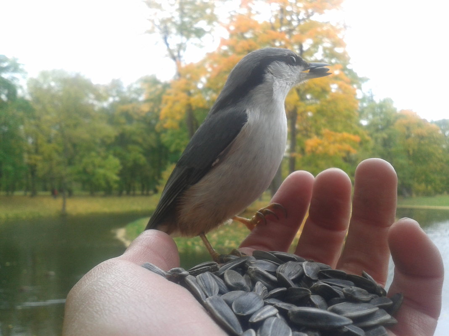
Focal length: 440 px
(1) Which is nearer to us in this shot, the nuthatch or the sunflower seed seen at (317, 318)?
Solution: sunflower seed
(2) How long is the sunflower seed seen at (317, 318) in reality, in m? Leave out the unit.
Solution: 0.018
